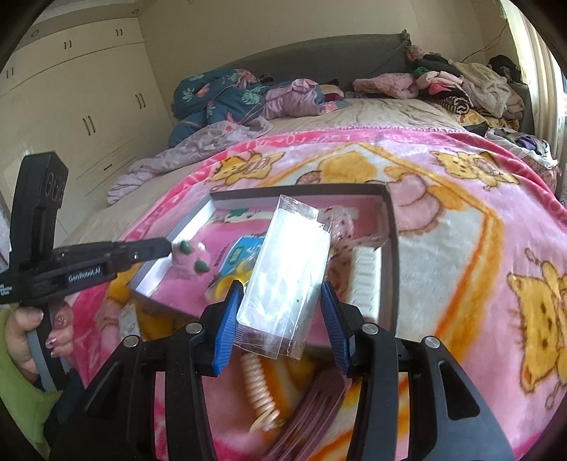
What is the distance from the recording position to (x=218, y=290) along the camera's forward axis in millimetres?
227

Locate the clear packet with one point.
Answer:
(284, 280)

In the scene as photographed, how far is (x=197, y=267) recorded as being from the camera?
0.598ft

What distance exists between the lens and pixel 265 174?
48.1 centimetres

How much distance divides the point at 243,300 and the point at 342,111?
3.971 feet

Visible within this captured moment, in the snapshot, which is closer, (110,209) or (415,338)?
(415,338)

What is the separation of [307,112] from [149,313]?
1167 millimetres

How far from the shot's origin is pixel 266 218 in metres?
0.338

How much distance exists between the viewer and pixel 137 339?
6.2 centimetres

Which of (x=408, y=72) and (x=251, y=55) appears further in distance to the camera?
(x=251, y=55)

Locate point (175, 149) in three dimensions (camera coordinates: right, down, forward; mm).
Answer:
(-569, -450, 1004)

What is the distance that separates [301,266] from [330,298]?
2.9 cm

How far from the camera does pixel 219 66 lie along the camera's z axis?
182.9 cm

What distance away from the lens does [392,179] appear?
35.2cm

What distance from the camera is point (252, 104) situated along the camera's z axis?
3.675 feet

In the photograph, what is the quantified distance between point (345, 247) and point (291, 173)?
10.92 inches

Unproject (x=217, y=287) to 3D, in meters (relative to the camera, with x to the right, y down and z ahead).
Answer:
(-0.071, 0.060, 0.230)
